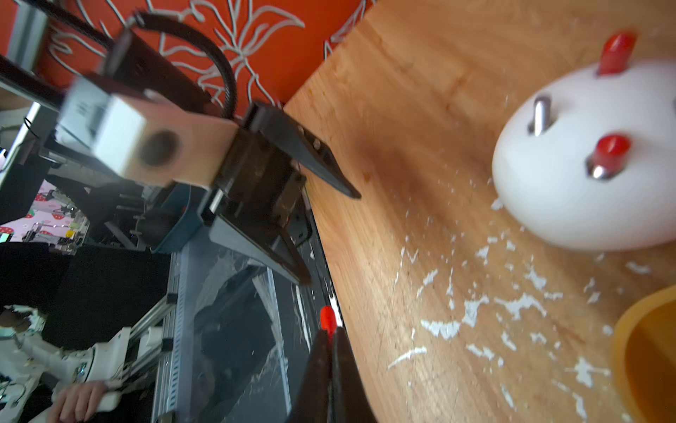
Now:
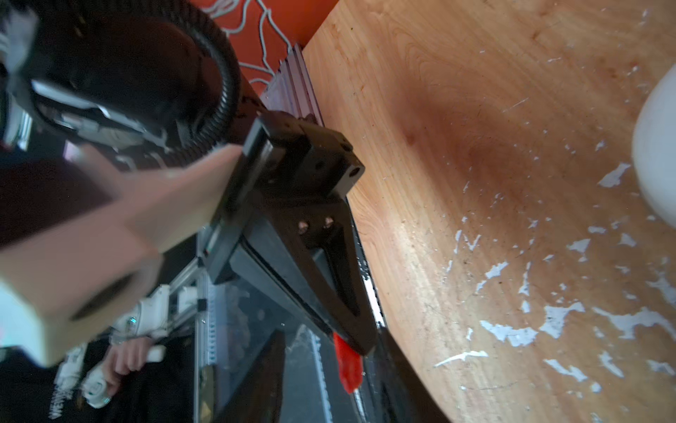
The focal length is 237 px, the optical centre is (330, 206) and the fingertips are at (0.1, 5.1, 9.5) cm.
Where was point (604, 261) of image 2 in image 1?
[498, 262]
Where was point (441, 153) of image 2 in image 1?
[389, 188]
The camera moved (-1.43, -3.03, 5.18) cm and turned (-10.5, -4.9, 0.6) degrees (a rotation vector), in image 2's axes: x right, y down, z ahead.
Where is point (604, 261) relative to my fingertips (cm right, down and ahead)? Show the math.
Same point in image 1: (498, 262)
Lens distortion: small
Corrected for the turn = (498, 262) rotated by (10.5, 4.9, -0.6) degrees = (526, 218)
Parallax in x = 526 − 604 = -78 px
Pixels from centre = 526 − 330 = 196 px
Depth = (focal length × move right − pixels from centre × move ahead) / parallax = (237 × (-1.43) − 196 × 5.18) / (-78) = (-338.91 − 1015.28) / (-78) = -1354.19 / (-78) = 17.4 cm
Right of the camera ≈ 20.2 cm
Down from the camera ≈ 3.8 cm
Offset = (right, down, depth) − fingertips = (20.2, 3.8, 17.4) − (0.1, 5.1, 9.5) = (20.1, -1.3, 7.9) cm
Between the fingers? no
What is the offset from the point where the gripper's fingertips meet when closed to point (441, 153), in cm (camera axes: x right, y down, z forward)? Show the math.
Same point in image 1: (389, 188)
Lens distortion: small
Corrected for the turn = (389, 188) rotated by (10.5, 4.9, -0.6) degrees = (413, 141)
Parallax in x = 413 − 441 = -28 px
Pixels from centre = 413 − 330 = 83 px
Depth = (focal length × move right − pixels from centre × move ahead) / parallax = (237 × (-1.43) − 83 × 5.18) / (-28) = (-338.91 − 429.94) / (-28) = -768.85 / (-28) = 27.5 cm
Right of the camera ≈ 12.9 cm
Down from the camera ≈ -5.7 cm
Offset = (right, down, depth) − fingertips = (12.9, -5.7, 27.5) − (0.1, 5.1, 9.5) = (12.8, -10.8, 18.0) cm
Between the fingers? no
